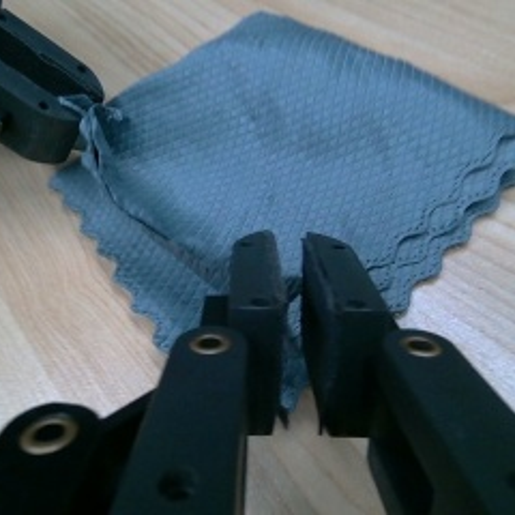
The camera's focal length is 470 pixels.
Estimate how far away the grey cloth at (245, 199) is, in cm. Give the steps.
Real span ≈ 12.3 cm
Edges: (116, 259), (470, 97)
Span in pixels = sqrt((470 - 116)^2 + (259 - 97)^2) = 389 px
Depth = focal length * real span / span in pixels = 470 * 12.3 / 389 = 14.9 cm
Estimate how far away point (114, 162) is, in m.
0.162
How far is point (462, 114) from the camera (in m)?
0.146
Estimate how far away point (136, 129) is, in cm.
16.5
